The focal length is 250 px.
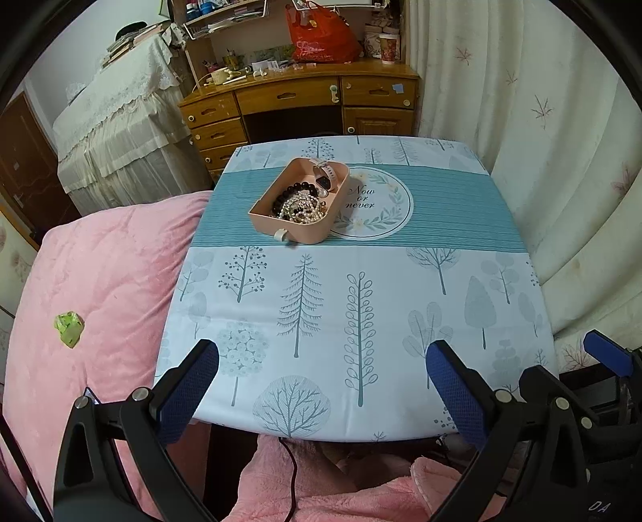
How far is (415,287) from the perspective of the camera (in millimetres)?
346

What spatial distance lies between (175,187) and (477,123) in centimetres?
155.4

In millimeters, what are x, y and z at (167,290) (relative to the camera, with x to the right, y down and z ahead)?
(-404, 47, 570)

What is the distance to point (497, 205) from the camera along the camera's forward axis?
41.2cm

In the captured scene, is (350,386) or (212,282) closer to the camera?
(350,386)

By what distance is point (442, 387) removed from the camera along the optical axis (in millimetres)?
88

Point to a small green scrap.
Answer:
[68,329]

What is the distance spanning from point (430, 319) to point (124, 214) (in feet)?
3.591

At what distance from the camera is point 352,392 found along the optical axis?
0.284 metres

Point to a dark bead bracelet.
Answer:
[295,189]

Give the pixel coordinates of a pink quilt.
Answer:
(92, 289)

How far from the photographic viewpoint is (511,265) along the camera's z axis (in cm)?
34.1

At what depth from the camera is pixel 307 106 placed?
37.57 inches

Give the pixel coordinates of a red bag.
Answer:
(321,36)

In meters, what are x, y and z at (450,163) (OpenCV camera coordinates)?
(0.312, -0.260, 0.491)

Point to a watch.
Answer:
(326,176)

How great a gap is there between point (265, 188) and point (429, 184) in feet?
1.137

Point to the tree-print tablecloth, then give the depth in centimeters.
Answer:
(361,304), 34.3 centimeters

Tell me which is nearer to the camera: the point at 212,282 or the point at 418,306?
the point at 418,306

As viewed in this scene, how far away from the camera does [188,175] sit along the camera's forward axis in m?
1.253

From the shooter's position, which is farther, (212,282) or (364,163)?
(364,163)

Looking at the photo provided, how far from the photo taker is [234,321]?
0.353m

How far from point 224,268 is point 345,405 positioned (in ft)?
0.952
